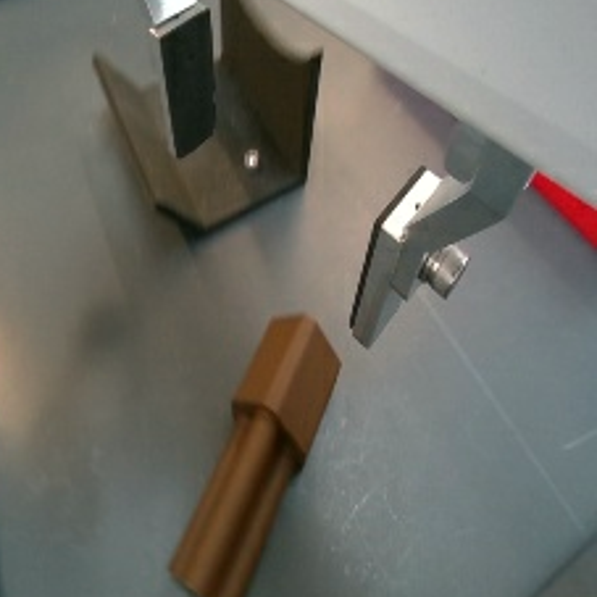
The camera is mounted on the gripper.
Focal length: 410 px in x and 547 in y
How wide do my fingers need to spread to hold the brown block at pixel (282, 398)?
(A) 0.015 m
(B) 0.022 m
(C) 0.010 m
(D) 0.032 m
D
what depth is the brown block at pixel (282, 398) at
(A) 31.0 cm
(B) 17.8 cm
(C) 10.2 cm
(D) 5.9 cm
B
